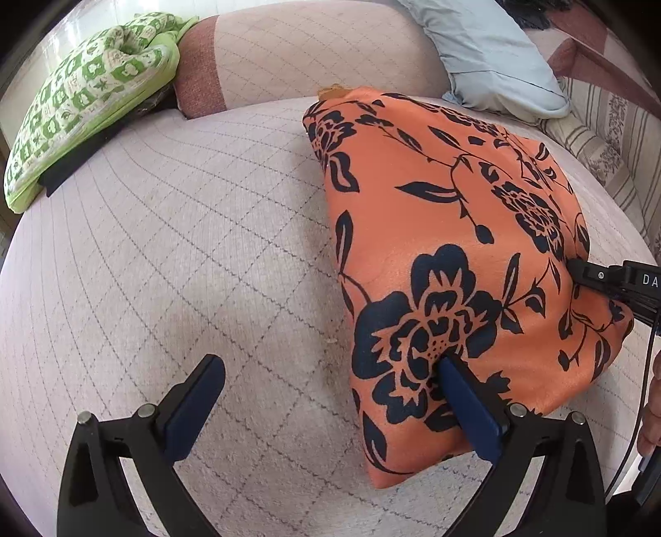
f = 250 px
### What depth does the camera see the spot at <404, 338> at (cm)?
9.4 cm

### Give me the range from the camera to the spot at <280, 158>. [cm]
24.0 cm

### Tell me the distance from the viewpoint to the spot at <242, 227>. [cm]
19.1 cm

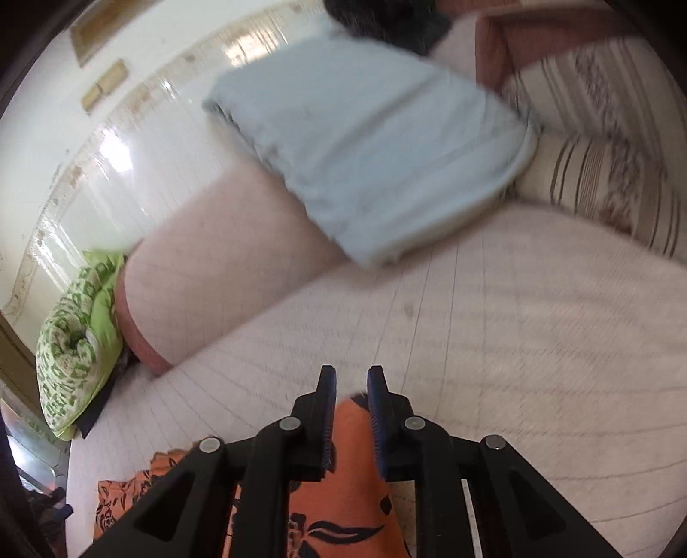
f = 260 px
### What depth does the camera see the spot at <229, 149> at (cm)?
51.5 cm

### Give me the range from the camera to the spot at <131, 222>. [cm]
51.2 cm

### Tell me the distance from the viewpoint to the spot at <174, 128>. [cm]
43.5 cm

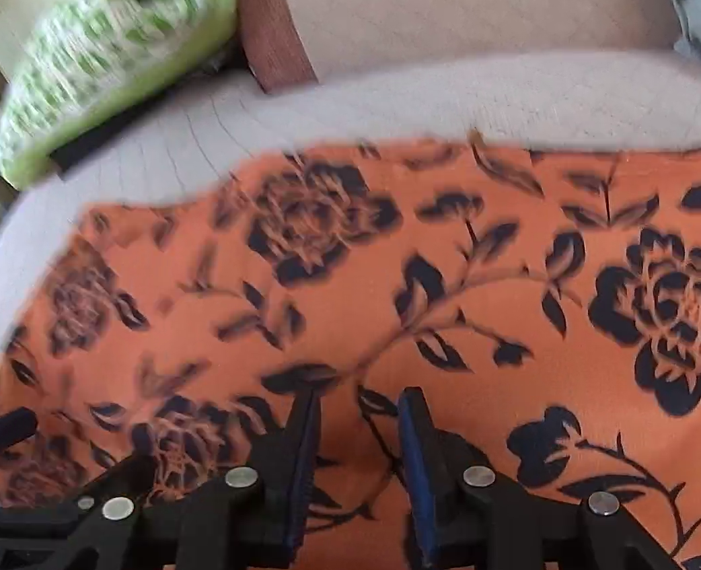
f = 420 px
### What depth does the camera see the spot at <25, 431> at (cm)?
18.3 cm

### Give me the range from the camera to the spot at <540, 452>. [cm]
11.3 cm

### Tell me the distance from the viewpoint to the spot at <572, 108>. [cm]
24.4 cm

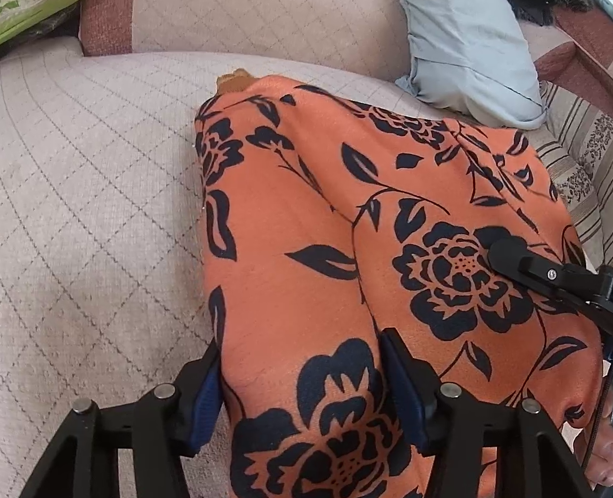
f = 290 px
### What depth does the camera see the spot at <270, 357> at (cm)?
8.6 cm

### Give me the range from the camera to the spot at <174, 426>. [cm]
6.3 cm

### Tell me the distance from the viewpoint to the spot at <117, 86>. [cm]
22.7 cm

